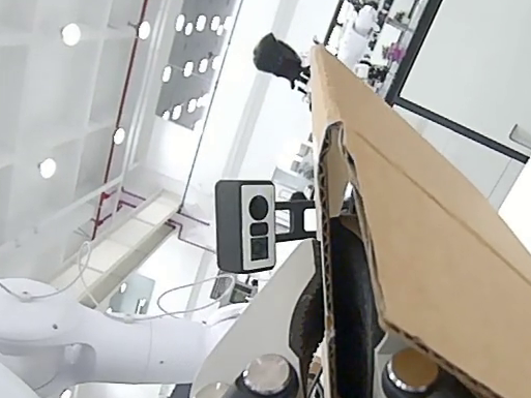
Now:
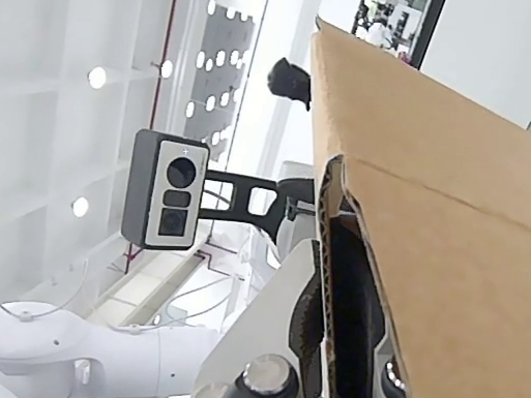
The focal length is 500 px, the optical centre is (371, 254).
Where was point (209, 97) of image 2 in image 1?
[187, 62]
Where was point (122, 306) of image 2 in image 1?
[88, 272]
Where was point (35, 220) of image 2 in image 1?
[0, 179]
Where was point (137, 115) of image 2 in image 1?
[111, 76]
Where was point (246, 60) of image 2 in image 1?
[228, 27]
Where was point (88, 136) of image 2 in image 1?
[58, 95]
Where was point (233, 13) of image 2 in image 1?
out of view
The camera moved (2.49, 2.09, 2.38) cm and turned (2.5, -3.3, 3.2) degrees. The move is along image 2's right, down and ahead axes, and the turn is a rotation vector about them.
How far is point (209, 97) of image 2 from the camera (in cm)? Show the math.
Same point in image 1: (187, 62)
Lens distortion: small
Without the rotation = (187, 62) rotated by (-2.5, 3.3, -3.2) degrees = (212, 99)
Parallax in x = 212 - 209 = 3 px, too small to triangulate
Estimated depth ≈ 669.2 cm
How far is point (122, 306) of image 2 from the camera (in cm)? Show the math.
Same point in image 1: (88, 272)
Lens distortion: small
Without the rotation = (88, 272) rotated by (-2.5, 3.3, -3.2) degrees = (126, 308)
Parallax in x = 126 - 122 = 4 px, too small to triangulate
Estimated depth ≈ 583.8 cm
